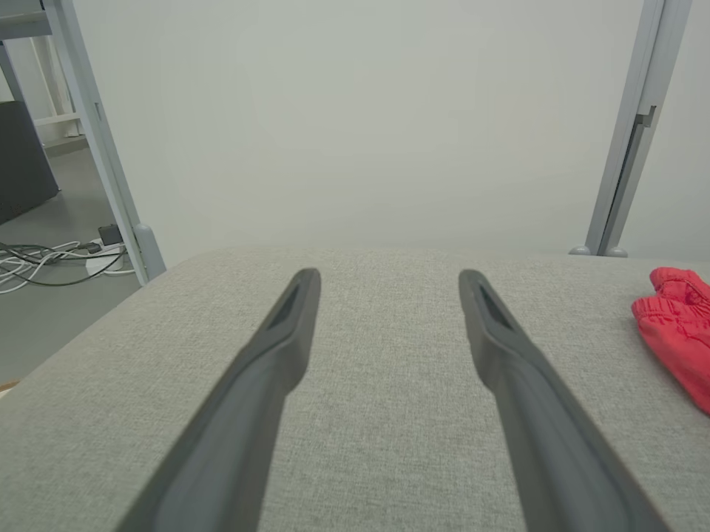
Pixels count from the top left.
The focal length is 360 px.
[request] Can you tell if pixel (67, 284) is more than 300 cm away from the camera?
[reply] no
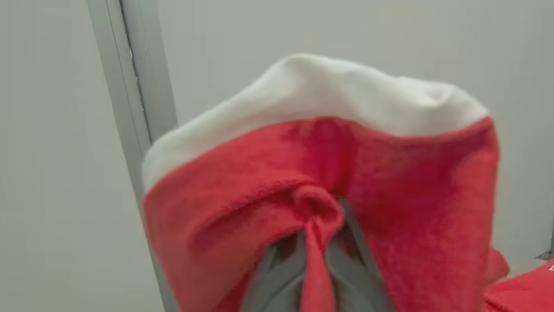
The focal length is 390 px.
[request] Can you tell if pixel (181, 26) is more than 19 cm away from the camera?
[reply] yes
